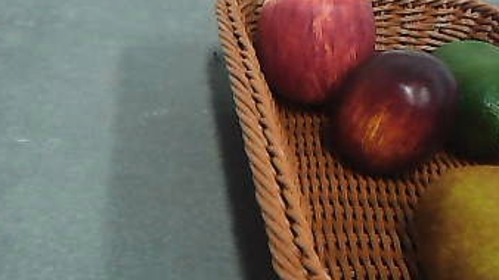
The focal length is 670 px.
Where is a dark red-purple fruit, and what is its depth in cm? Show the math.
Location: (394, 106)
Endpoints: (344, 156), (444, 64)
Size in pixels = √((444 - 344)² + (156 - 64)²) = 136 px
True size ≈ 6.7 cm
Depth = focal length · true size / size in pixels = 670 · 6.7 / 136 = 33.0 cm
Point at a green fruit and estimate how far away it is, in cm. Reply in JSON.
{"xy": [490, 96], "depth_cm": 34.8}
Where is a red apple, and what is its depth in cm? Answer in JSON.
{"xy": [313, 37], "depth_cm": 36.4}
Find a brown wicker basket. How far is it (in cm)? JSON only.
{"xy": [313, 255], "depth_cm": 21.5}
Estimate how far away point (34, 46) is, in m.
0.46
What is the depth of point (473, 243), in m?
0.25
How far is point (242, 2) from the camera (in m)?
0.41
